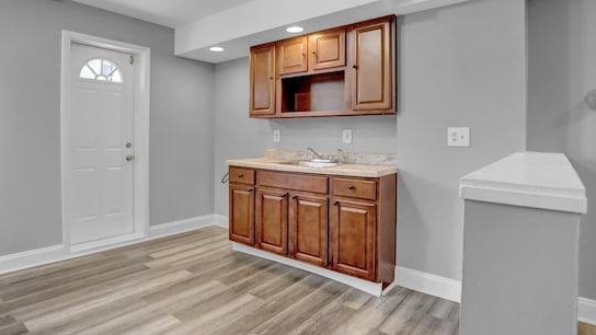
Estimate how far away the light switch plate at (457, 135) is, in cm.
257.0
